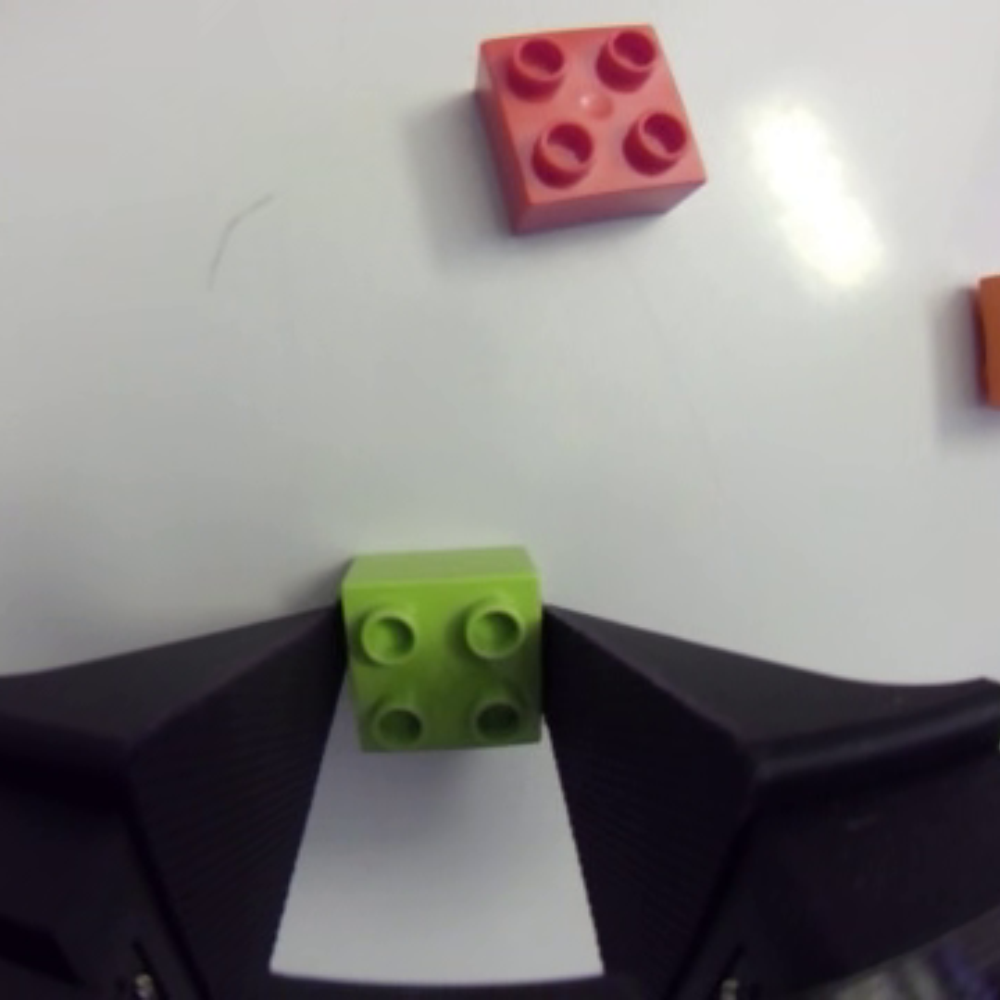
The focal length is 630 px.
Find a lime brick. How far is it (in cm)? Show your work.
Pixel: (443, 648)
Edge pixels: (348, 654), (539, 645)
Apparent size = √((539 − 348)² + (654 − 645)²) = 191 px
Real size ≈ 3.0 cm
Depth = focal length × real size / apparent size = 630 × 3.0 / 191 = 9.9 cm
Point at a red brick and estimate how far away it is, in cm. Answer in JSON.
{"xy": [590, 126], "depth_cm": 8.9}
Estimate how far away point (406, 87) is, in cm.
10.6
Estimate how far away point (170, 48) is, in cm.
10.5
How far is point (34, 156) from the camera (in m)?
0.108
